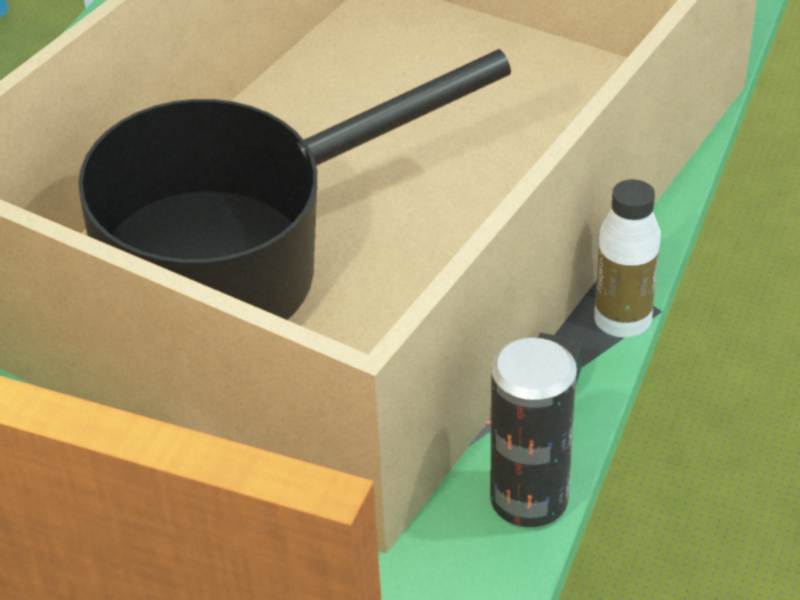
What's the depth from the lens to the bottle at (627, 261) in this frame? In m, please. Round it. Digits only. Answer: 1.14
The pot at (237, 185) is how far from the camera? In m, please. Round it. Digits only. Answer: 1.25
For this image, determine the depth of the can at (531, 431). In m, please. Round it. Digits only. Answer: 0.99
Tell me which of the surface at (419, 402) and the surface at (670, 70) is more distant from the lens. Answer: surface at (670, 70)
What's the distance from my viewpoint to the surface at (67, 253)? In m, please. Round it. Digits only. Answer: 1.04
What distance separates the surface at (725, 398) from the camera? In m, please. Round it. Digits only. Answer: 2.16
